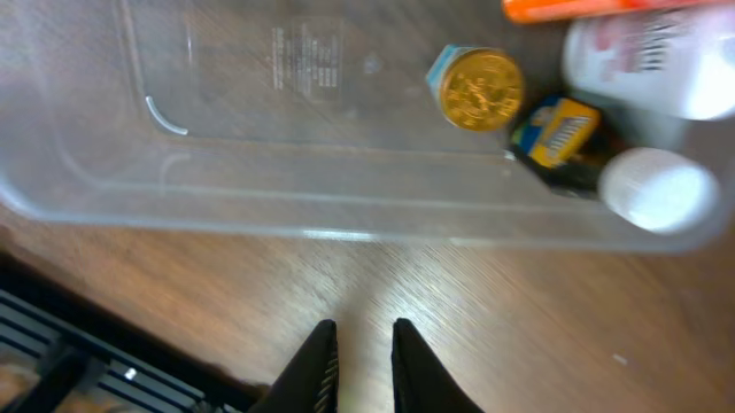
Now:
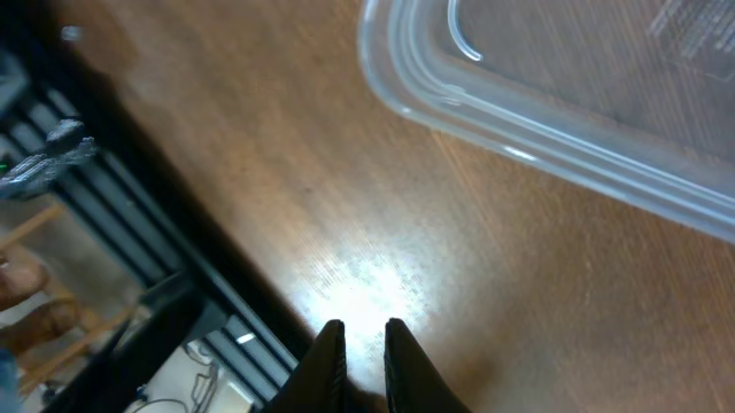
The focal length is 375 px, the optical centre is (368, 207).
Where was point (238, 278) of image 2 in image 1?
[106, 330]
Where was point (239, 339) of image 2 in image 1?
[126, 376]
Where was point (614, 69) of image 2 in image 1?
[274, 113]
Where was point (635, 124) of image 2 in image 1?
[308, 142]
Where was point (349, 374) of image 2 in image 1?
[228, 375]
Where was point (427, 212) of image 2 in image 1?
[213, 240]
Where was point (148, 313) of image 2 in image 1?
[38, 380]
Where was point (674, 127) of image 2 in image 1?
[332, 137]
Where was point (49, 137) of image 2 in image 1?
out of view
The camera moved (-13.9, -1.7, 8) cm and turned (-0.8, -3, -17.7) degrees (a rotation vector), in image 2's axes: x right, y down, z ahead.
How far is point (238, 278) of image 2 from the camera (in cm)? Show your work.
Match in image 1: (106, 330)
Lens distortion: small
Corrected for the turn = (106, 330) rotated by (0.8, 3, 17.7) degrees = (112, 241)
Disparity in x = 112 - 238 = -126 px
Pixels from centre = 112 - 368 = -256 px
Depth = (focal length * move right - pixels from centre * move ahead) / disparity = (375 * (-13.9) - (-256) * 8) / (-126) = (-5212.5 - (-2048)) / (-126) = -3164.5 / (-126) = 25.1 cm
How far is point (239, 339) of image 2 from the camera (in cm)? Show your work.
Match in image 1: (126, 376)
Lens distortion: small
Corrected for the turn = (126, 376) rotated by (0.8, 3, 17.7) degrees = (117, 289)
Disparity in x = 117 - 239 = -122 px
Pixels from centre = 117 - 368 = -251 px
Depth = (focal length * move right - pixels from centre * move ahead) / disparity = (375 * (-13.9) - (-251) * 8) / (-122) = (-5212.5 - (-2008)) / (-122) = -3204.5 / (-122) = 26.3 cm
